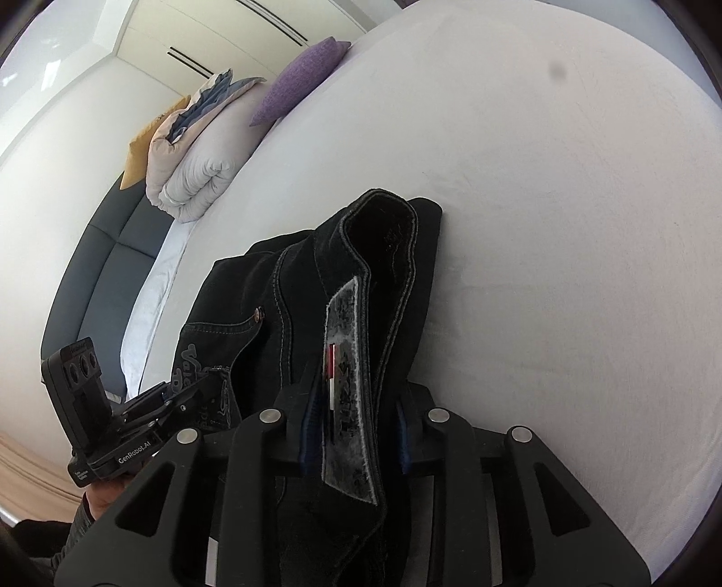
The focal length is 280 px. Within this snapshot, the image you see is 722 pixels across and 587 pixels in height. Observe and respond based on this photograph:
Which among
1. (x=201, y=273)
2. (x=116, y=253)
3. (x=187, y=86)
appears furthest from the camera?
(x=187, y=86)

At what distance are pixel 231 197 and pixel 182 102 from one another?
2.733 ft

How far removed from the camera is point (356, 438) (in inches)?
3.07

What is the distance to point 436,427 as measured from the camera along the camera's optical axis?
2.75 inches

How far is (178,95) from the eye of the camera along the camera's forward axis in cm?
206.9

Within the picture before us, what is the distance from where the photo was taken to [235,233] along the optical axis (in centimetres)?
49.9

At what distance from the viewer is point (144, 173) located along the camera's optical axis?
1051mm

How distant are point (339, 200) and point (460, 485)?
0.743 feet

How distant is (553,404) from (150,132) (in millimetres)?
1475

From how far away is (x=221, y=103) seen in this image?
3.032 feet

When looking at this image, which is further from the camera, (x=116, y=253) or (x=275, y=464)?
(x=116, y=253)

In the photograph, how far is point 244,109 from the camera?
0.963m

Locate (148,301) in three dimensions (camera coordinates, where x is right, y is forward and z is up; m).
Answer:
(-1.085, 1.199, -0.038)

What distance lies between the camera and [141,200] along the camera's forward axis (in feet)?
5.239

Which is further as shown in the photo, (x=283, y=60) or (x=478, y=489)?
(x=283, y=60)

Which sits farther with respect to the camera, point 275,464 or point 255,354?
point 255,354

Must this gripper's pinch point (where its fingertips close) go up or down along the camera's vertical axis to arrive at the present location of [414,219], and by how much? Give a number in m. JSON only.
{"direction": "up", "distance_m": 0.069}

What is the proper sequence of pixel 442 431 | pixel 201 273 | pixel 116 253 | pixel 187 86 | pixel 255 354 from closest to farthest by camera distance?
pixel 442 431, pixel 255 354, pixel 201 273, pixel 116 253, pixel 187 86

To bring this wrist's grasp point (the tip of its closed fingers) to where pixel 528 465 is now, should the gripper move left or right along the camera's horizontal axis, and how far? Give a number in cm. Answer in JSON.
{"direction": "right", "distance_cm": 4.5}

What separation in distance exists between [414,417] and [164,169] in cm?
133.4

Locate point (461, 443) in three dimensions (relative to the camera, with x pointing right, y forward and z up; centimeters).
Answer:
(2.9, 6.3, -3.9)

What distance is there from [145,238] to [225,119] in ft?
4.053

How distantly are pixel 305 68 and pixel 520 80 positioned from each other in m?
0.872

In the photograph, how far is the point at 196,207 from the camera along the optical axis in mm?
1190

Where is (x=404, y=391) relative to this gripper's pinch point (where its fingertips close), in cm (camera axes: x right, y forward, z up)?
(1.7, -3.9, 0.3)

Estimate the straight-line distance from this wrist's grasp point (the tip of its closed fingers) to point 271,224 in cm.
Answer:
28.1

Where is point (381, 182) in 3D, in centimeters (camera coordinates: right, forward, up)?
(2.2, 19.7, 8.3)
